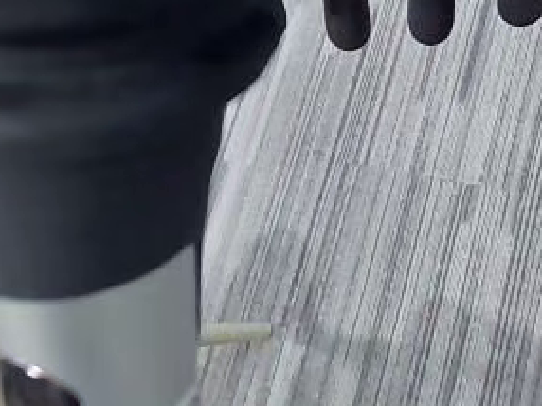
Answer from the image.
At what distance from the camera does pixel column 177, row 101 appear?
6.2 cm
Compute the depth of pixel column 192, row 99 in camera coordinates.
6.3 cm
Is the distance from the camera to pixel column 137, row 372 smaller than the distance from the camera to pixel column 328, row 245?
yes
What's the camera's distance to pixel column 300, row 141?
79.6 cm
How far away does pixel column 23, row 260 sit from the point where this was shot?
7.1 cm
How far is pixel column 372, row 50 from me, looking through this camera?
75.9 cm
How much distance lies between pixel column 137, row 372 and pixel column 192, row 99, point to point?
4.1 cm
